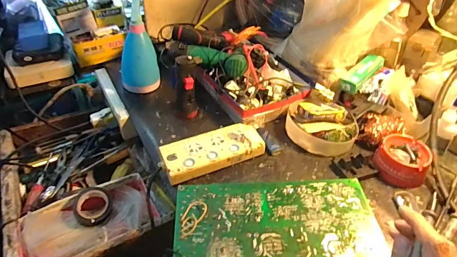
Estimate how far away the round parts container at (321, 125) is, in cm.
63.7
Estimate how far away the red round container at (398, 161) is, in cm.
57.1
